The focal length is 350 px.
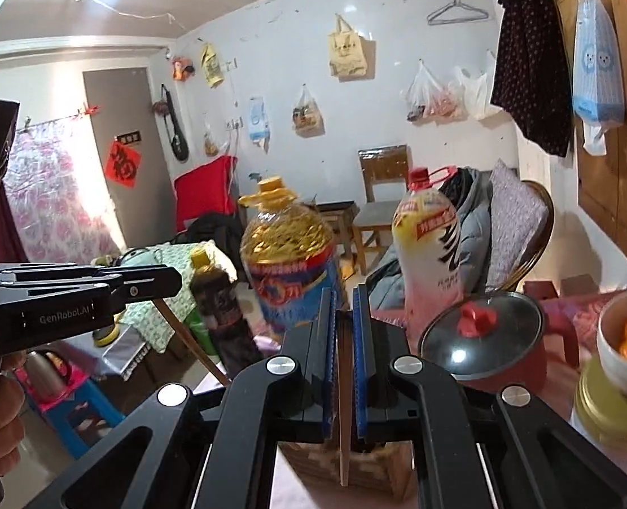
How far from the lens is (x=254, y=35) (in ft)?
7.679

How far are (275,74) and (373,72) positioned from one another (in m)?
0.781

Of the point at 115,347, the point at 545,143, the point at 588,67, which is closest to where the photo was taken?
the point at 588,67

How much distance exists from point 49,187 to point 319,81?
2150 mm

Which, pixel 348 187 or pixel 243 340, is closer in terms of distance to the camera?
pixel 243 340

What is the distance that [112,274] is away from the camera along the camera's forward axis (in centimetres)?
16.9

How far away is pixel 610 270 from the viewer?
0.709 m

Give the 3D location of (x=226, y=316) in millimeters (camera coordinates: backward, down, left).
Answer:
(-559, 104, 145)

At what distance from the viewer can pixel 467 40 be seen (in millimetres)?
1831

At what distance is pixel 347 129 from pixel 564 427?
8.462ft

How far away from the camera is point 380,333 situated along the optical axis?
99 millimetres

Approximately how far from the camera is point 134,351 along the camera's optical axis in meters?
1.476

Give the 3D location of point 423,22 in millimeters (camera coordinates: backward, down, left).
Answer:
(-1886, -1559, -728)

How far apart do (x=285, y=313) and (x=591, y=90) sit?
2.664 feet

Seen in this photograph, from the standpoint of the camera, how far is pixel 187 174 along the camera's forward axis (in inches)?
115.59

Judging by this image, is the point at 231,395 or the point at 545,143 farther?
the point at 545,143

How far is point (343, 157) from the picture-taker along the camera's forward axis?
2546mm
